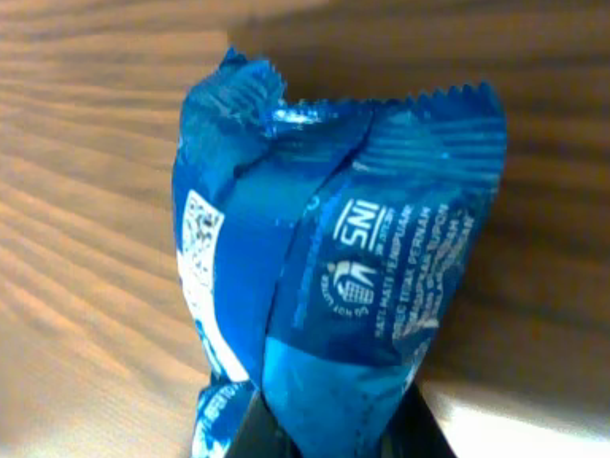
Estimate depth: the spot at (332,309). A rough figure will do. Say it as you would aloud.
sixty-three millimetres
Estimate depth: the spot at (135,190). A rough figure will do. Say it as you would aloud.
one hundred thirty-nine millimetres
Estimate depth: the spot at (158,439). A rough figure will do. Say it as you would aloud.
one hundred eighty-two millimetres
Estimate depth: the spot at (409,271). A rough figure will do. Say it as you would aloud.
sixty-two millimetres
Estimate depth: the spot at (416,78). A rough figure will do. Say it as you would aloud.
seventy-nine millimetres
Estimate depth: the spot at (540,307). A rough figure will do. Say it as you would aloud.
seventy-nine millimetres
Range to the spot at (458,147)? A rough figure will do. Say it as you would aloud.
sixty-three millimetres
